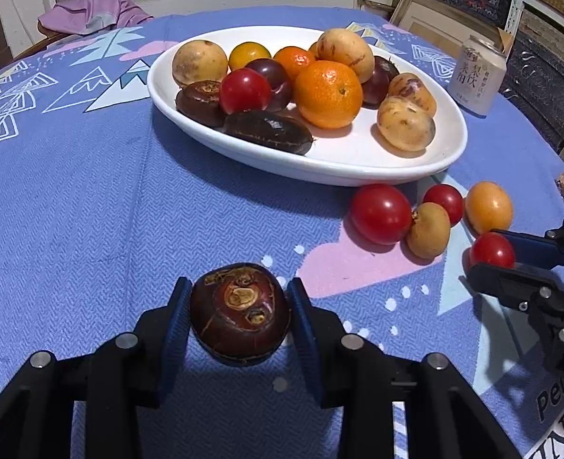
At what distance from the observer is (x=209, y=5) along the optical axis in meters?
0.963

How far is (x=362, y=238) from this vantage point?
0.155 meters

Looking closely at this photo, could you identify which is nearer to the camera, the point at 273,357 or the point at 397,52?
the point at 273,357

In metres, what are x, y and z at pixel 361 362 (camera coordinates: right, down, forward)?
(0.023, 0.036, 0.073)

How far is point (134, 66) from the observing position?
25.6cm

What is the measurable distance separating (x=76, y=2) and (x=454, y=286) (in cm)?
117.5

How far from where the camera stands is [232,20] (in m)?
0.365

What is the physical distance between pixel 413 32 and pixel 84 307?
61.04 inches

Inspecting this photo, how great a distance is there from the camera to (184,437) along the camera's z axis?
3.45 inches

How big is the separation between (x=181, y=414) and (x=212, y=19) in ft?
1.603

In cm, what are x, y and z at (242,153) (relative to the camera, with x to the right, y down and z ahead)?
(-1.8, -3.5, 13.2)

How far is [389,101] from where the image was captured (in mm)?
182

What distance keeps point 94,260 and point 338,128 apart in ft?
0.582

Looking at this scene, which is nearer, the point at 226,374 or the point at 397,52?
the point at 226,374

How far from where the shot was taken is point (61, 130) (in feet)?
0.605

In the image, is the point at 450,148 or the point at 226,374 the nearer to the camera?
the point at 226,374

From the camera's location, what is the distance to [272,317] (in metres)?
0.103
